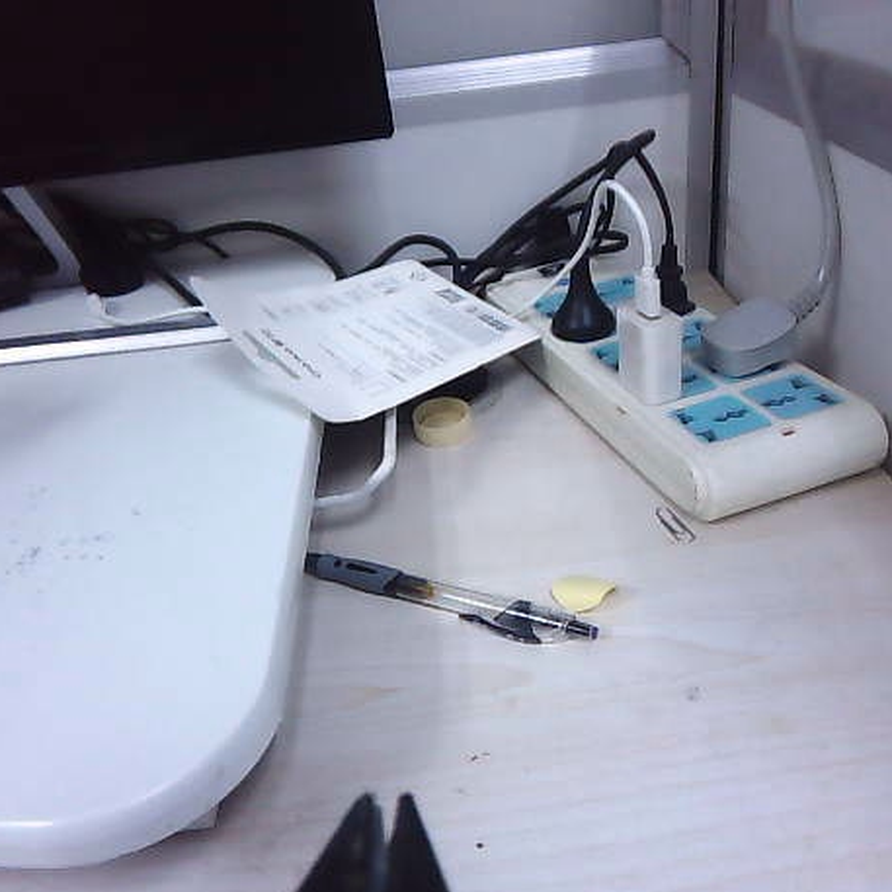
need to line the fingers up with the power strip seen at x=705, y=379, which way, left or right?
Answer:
Right.
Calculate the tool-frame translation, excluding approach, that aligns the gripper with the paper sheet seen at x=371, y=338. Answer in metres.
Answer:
0.049m left / 0.101m down.
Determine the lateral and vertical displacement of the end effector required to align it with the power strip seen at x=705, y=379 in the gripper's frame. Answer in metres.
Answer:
0.116m right / 0.107m down.
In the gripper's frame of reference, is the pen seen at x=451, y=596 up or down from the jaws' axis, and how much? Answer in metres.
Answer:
0.154m down.
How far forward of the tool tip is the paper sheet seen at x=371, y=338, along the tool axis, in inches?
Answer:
14.1in.
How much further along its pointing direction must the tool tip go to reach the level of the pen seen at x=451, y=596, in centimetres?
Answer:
22.0cm.
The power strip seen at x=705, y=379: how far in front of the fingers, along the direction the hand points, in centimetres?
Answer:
32.8cm.
